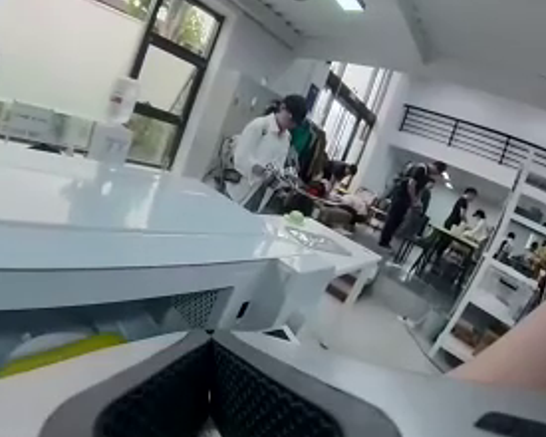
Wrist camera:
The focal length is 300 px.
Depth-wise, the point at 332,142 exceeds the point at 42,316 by 5.16 metres.
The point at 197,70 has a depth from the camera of 3.48 metres.
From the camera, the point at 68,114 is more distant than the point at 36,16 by 0.67 metres.
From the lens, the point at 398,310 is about 3.35 metres away.
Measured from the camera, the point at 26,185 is 0.21 metres away.
